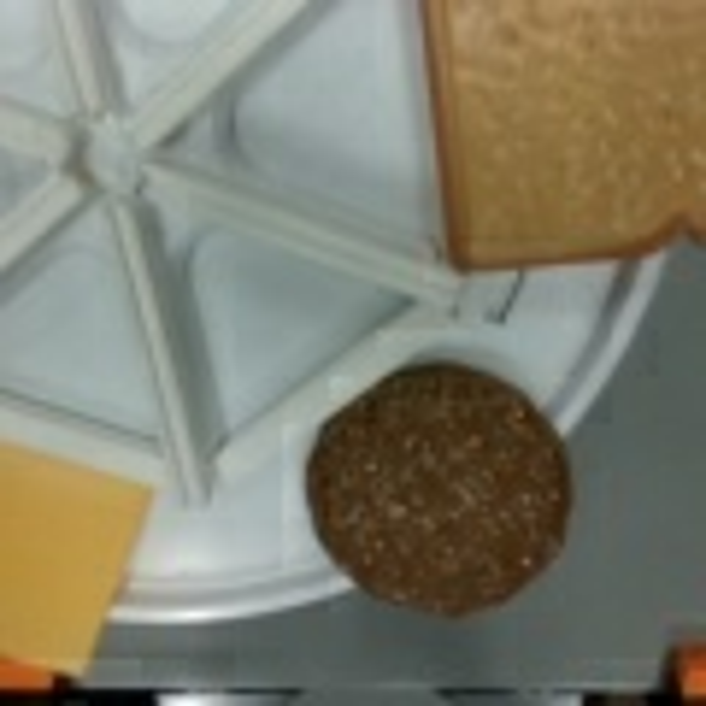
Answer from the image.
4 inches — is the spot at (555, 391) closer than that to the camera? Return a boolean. False
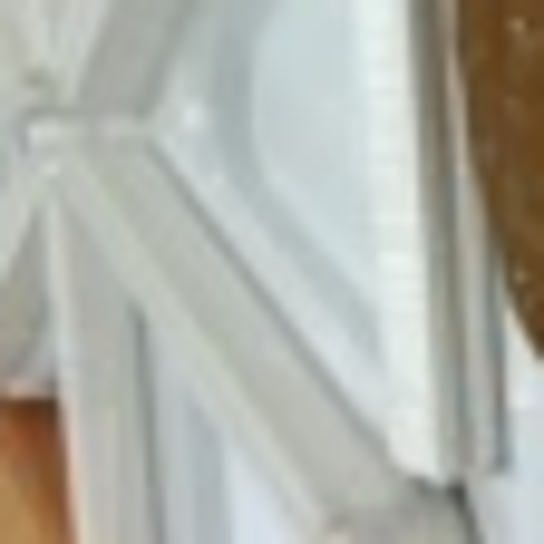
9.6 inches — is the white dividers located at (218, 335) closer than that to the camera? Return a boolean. True
